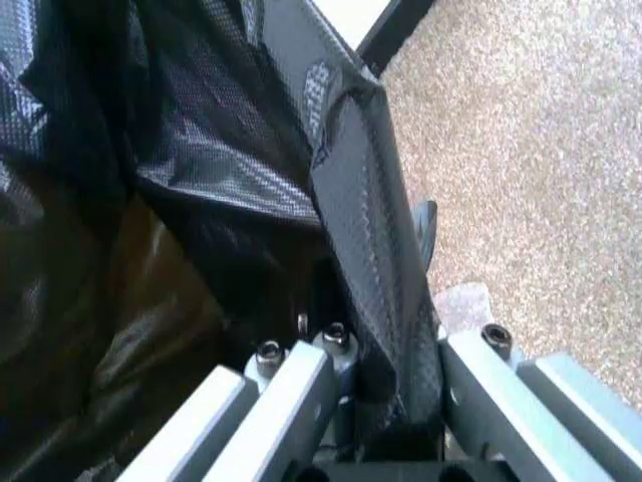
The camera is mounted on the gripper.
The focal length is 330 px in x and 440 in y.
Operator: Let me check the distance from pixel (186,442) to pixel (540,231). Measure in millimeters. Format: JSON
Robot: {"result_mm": 335}
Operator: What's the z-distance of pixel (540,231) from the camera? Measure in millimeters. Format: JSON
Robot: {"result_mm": 301}
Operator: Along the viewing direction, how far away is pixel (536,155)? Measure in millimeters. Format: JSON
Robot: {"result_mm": 311}
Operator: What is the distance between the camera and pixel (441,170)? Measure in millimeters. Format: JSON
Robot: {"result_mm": 363}
